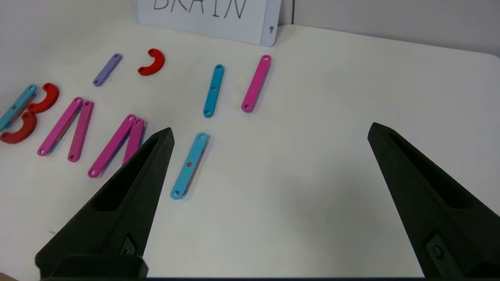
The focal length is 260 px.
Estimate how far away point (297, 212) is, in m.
0.37
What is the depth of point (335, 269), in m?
0.34
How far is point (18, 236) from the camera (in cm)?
40.4
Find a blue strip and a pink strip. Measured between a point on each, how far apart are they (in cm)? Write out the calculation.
Blue strip: at (183, 182), depth ≈ 40.0 cm
Pink strip: at (263, 68), depth ≈ 47.6 cm
Gap in the image plane ≈ 23.9 cm
Depth gap = 47.6 - 40.0 = 7.6 cm
Total distance = √(gap in the image plane² + depth gap²) = √(23.9² + 7.6²) = 25.1 cm
